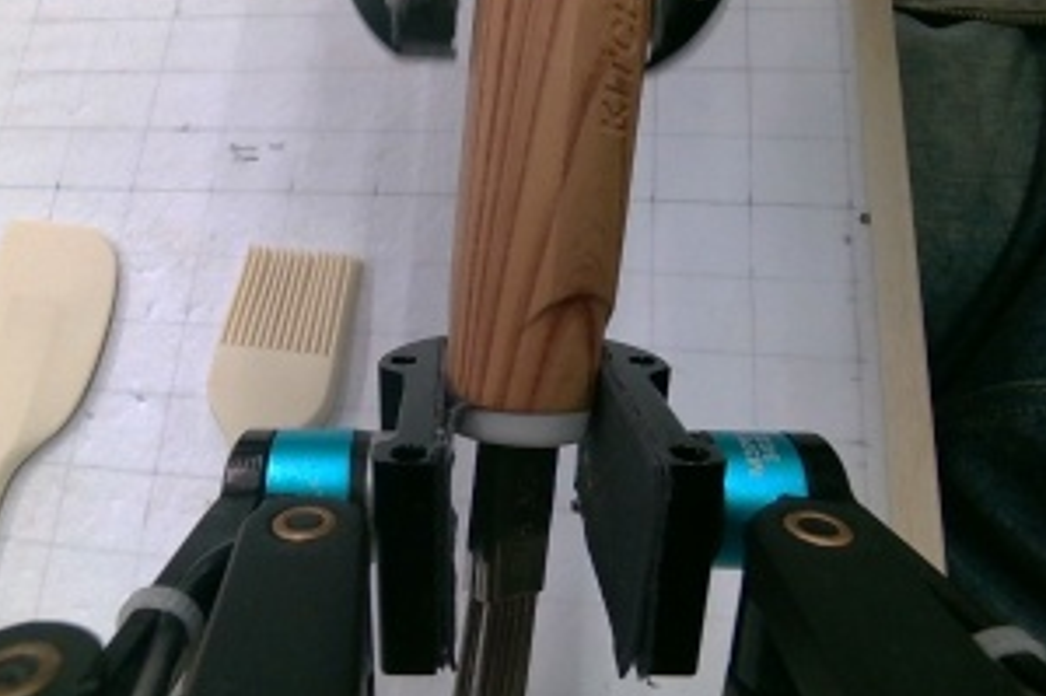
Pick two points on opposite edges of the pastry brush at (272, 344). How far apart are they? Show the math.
Actual size ≈ 3.1 cm
Endpoints: (223, 332), (342, 361)
Size in the image = √((342 - 223)² + (361 - 332)²) = 122 px
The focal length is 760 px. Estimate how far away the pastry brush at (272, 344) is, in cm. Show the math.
Depth = focal length × actual size / size in the image = 760 × 3.1 / 122 = 19.3 cm
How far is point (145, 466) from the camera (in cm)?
19.0
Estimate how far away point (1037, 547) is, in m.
0.240
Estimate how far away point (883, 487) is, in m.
0.167
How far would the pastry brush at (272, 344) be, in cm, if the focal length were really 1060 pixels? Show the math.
Depth = focal length × actual size / size in the image = 1060 × 3.1 / 122 = 26.9 cm
